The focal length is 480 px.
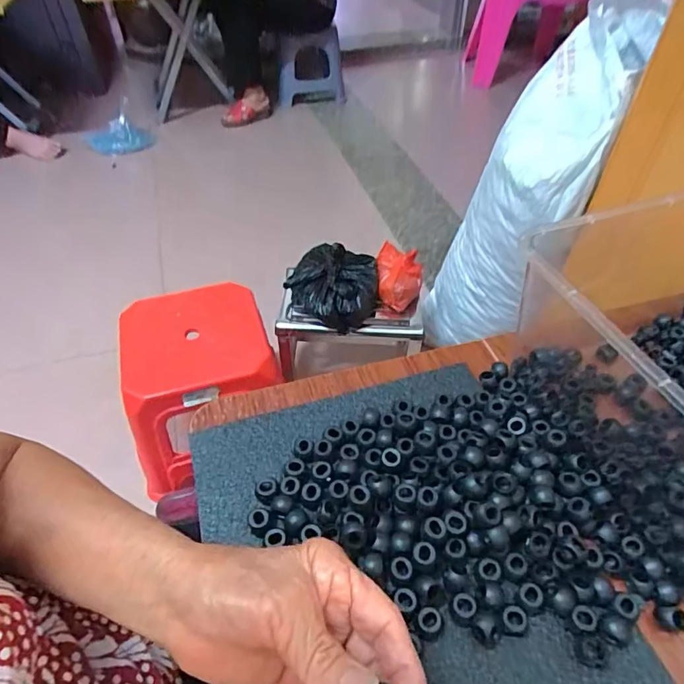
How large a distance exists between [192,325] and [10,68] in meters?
1.876

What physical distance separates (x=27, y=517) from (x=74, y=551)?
4.4 cm

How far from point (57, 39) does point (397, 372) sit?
7.811ft

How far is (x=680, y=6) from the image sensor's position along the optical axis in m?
0.522

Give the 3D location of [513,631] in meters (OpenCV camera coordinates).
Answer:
(0.103, 0.173, 0.289)

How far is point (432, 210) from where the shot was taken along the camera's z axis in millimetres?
1515

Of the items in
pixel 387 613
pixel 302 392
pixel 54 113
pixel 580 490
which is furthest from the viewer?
pixel 54 113

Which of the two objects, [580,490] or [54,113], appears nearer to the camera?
[580,490]

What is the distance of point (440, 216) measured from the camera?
4.964 ft

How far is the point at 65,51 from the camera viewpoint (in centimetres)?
203.9

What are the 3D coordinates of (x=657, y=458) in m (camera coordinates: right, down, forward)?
(0.243, 0.090, 0.372)

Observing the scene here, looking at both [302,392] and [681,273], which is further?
[681,273]

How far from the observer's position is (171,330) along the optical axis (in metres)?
0.861

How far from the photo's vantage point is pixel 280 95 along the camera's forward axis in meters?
2.154

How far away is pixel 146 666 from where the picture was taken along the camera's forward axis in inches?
12.80

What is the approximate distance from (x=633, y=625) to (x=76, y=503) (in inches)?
13.66

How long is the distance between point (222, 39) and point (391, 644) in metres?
2.710

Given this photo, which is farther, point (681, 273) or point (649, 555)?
point (681, 273)

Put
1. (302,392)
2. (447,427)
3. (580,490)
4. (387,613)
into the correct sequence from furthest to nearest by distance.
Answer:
1. (302,392)
2. (447,427)
3. (580,490)
4. (387,613)

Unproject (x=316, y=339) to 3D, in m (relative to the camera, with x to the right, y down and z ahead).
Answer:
(-0.059, -0.007, 1.122)

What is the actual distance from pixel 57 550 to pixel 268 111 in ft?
7.420

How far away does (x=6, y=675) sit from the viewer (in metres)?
0.224

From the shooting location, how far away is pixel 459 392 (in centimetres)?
41.2
